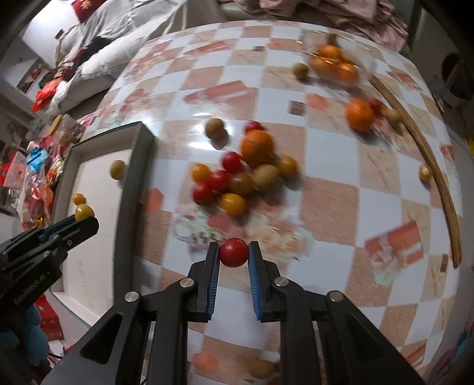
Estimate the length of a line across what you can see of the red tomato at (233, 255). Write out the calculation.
Physical span ≈ 1.9 cm
Edge pixels: (233, 237), (233, 267)
Span in the image = 267 - 237 = 30 px
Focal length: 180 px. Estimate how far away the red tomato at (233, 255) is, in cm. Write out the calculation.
Distance = focal length · physical span / span in the image = 180 · 1.9 / 30 = 11.4 cm
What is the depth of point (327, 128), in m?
0.186
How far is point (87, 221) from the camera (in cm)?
12.6
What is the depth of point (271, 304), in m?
0.067
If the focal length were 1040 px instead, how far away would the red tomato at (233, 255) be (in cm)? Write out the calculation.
Distance = focal length · physical span / span in the image = 1040 · 1.9 / 30 = 65.9 cm
